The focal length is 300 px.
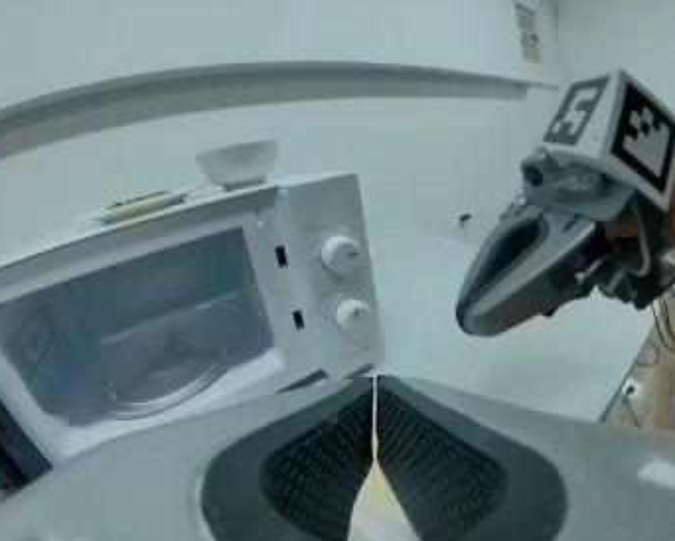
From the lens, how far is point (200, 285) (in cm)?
53.6

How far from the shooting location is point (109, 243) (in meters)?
0.241

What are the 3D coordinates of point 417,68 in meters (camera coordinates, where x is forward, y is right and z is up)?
(1.505, 0.457, 1.217)

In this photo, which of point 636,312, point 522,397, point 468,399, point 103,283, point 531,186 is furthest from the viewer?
point 103,283

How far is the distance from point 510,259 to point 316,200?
0.187 metres

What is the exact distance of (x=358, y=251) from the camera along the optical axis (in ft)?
1.015

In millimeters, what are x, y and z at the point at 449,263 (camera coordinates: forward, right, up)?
(640, 249, 13)

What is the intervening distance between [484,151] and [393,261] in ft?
6.335

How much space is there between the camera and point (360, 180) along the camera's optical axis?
162.9 cm

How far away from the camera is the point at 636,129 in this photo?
0.101m

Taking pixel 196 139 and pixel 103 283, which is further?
pixel 196 139

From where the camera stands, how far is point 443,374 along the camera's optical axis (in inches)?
13.90

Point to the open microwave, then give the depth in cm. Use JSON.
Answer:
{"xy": [150, 307], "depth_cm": 51.1}

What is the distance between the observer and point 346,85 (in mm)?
1430

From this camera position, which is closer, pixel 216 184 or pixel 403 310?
pixel 216 184

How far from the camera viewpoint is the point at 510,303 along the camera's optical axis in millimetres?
159

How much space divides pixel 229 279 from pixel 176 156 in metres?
0.949

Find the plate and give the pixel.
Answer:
(385, 512)

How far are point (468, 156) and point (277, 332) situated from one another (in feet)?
7.088
